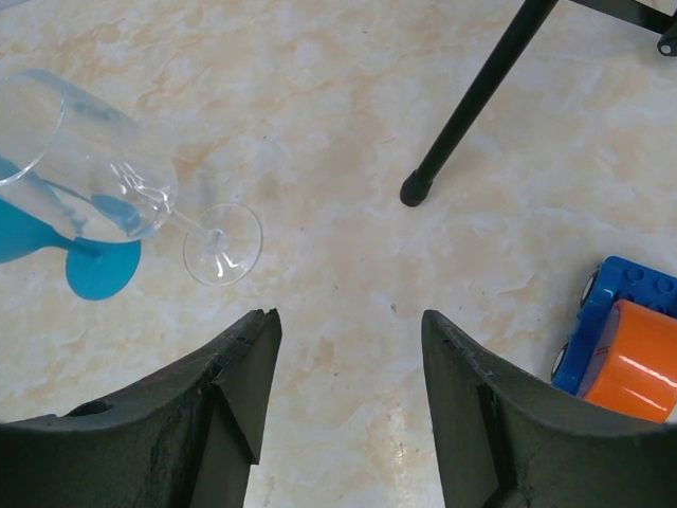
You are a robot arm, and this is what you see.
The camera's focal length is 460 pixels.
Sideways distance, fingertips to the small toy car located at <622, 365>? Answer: About 12.5cm to the right.
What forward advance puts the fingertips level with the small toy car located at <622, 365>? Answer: 1.5cm or so.
